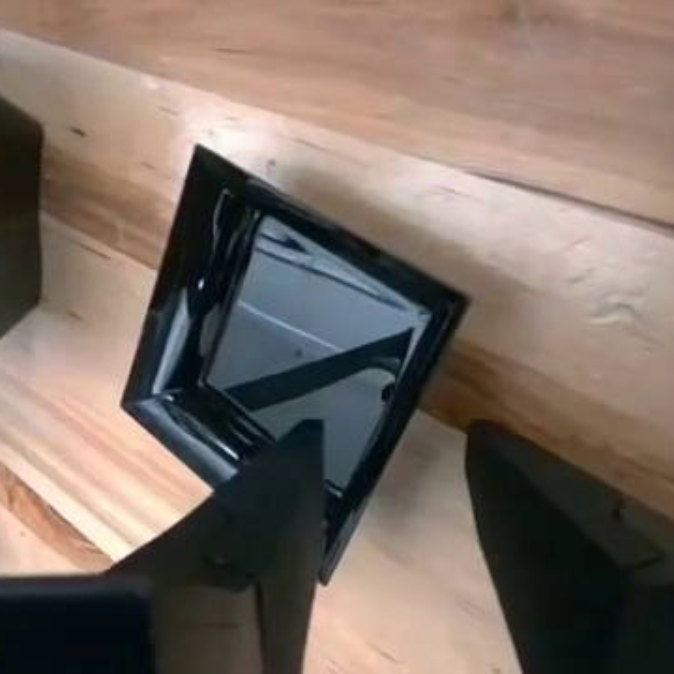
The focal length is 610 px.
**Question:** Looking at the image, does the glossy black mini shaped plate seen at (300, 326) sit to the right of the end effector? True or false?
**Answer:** false

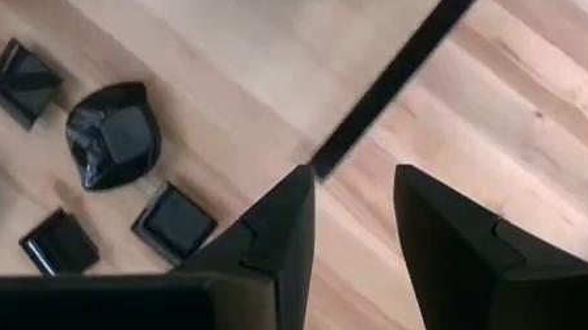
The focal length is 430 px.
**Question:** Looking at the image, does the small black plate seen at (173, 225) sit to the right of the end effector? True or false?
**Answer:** false

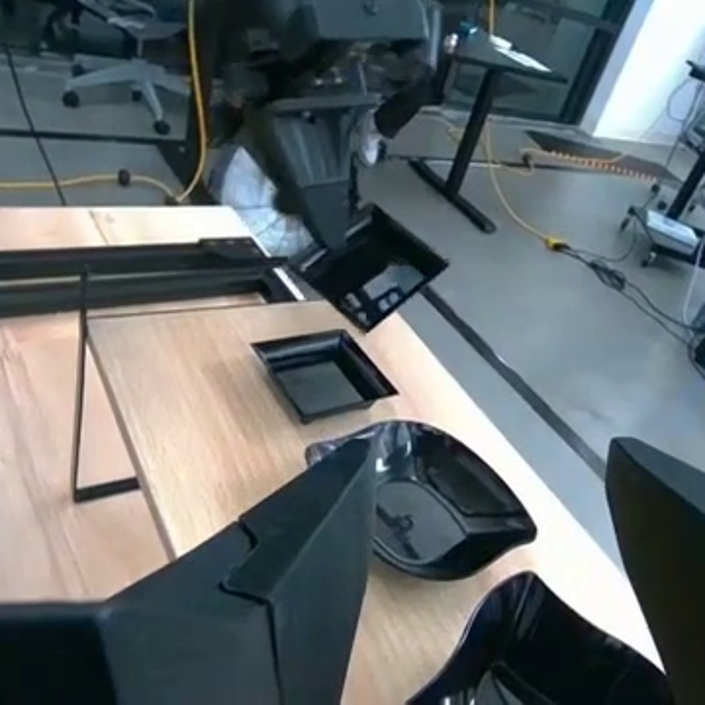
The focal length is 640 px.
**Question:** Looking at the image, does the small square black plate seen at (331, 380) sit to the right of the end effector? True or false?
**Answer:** false

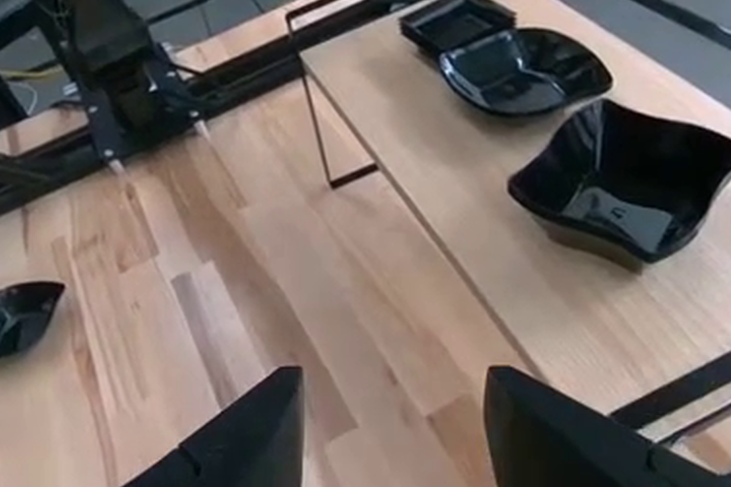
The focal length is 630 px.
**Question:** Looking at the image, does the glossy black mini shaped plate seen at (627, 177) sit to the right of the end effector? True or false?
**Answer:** true

